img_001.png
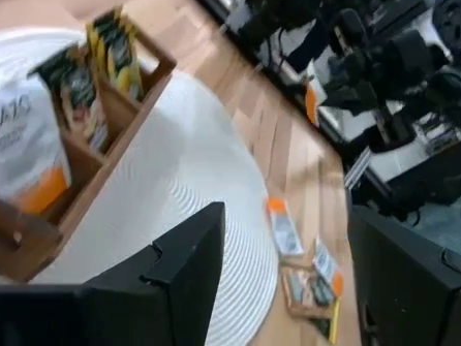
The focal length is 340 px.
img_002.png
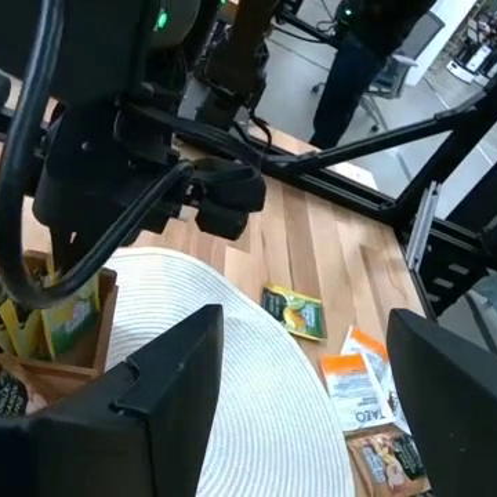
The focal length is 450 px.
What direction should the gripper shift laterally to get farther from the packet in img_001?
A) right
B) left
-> A) right
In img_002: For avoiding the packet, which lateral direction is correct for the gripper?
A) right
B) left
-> B) left
